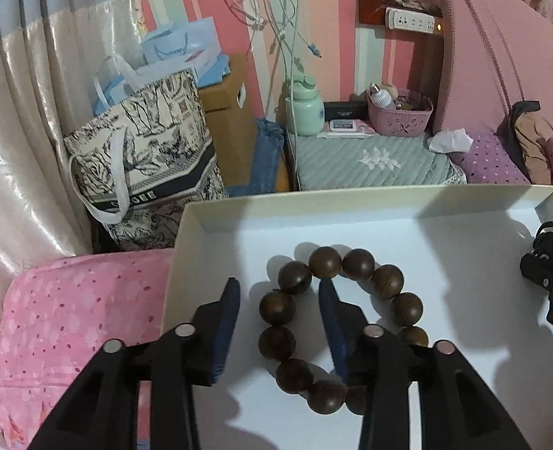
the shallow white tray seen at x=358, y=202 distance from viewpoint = 0.143 m.
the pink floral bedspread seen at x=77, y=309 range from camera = 0.148 m.
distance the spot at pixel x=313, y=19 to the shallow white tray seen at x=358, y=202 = 0.621 m.
